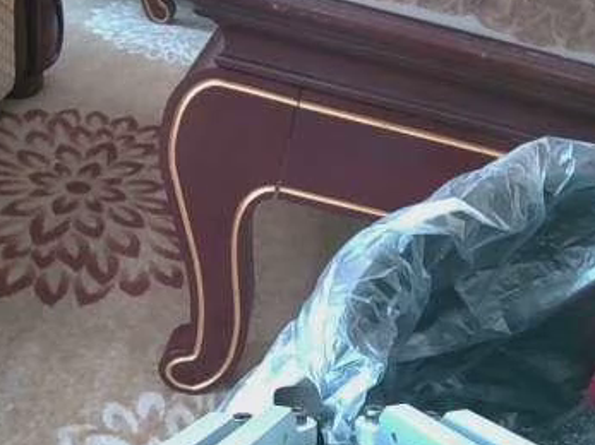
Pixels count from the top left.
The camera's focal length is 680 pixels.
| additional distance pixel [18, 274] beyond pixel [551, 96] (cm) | 37.0 |
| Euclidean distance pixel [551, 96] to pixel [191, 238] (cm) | 37.7 |
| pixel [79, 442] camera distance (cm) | 74.7 |
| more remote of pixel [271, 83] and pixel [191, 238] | pixel [191, 238] |
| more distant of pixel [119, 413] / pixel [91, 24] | pixel [91, 24] |
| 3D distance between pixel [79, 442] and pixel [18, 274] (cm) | 30.5 |
